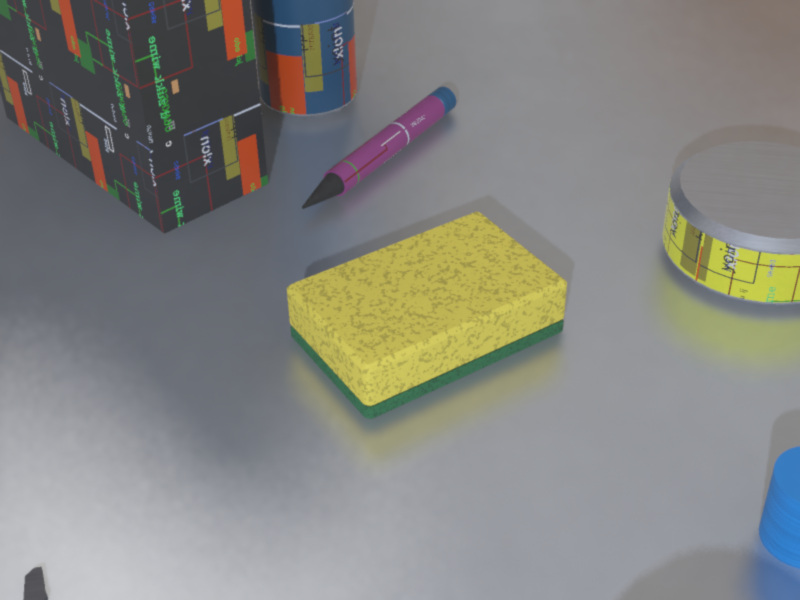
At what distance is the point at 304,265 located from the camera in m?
0.542

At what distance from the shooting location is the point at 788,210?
508 millimetres

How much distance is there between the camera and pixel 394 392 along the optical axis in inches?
18.18

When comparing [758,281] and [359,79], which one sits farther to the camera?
[359,79]

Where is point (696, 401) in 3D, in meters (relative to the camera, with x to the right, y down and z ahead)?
(0.115, 0.039, 0.469)

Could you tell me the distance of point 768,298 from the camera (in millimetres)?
507

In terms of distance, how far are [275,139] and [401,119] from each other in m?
0.068

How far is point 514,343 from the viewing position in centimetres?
48.9

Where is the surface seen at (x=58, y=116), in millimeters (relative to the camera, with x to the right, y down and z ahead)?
(-169, -91, 595)

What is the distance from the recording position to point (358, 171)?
0.585 metres

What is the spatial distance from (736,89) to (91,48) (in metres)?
0.346

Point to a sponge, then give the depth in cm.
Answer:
(425,312), 47.2 cm

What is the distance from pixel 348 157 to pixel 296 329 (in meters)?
0.126

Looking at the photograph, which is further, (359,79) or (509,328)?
(359,79)

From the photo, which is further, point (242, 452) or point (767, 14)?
point (767, 14)

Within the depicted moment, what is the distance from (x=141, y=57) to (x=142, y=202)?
8.1cm

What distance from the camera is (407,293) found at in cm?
48.1

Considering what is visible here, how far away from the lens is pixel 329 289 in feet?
1.588
